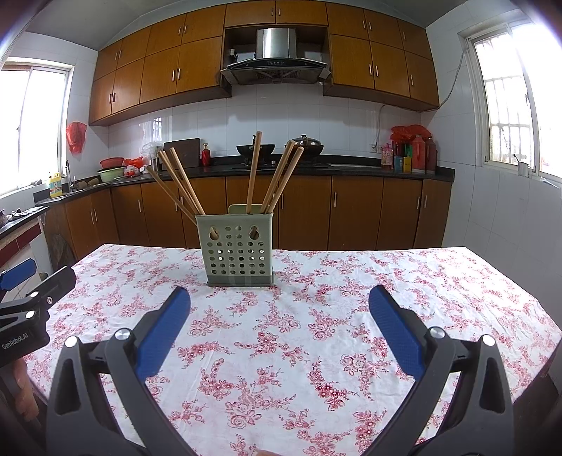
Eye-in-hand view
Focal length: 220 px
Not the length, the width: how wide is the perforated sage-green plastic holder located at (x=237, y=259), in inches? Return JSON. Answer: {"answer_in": 4.8}
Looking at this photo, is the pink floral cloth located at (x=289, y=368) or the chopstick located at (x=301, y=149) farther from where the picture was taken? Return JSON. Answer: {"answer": "chopstick"}
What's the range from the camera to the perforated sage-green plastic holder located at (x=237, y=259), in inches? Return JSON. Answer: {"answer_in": 14.4}
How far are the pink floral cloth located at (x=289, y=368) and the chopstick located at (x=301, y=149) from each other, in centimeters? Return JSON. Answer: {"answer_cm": 28.0}
